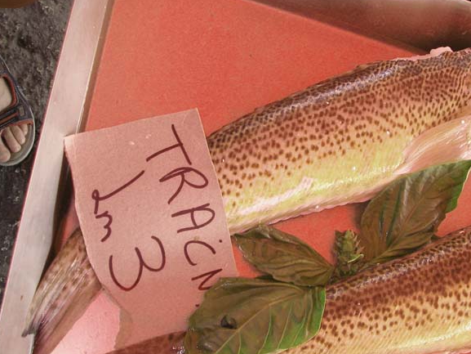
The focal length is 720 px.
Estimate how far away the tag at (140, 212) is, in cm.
42.7
